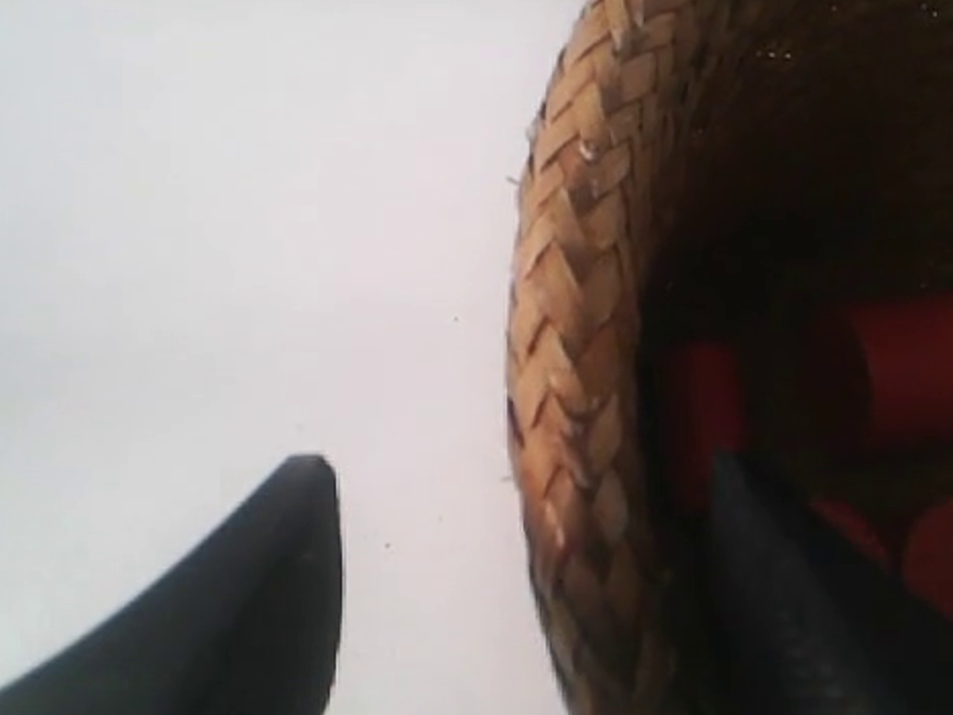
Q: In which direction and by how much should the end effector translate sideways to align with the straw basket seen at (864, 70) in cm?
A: Right: 8.1 cm.
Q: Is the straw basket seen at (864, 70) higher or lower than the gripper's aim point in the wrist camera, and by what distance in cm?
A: Up: 3.0 cm.
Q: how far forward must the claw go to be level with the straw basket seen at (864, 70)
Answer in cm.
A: About 13.6 cm.
